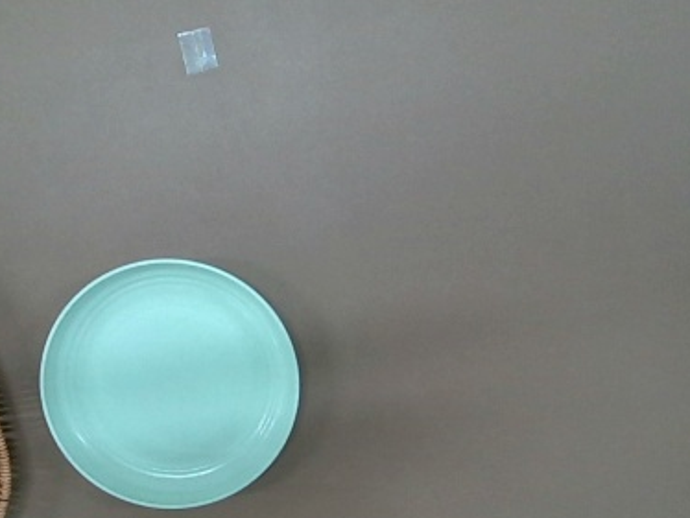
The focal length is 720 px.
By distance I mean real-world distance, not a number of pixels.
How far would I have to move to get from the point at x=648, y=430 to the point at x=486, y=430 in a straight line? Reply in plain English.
Straight-line distance, the point at x=648, y=430 to the point at x=486, y=430: 13.3 centimeters.
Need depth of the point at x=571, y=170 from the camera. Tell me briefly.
The camera depth at the point at x=571, y=170 is 57.1 centimeters.
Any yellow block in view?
no
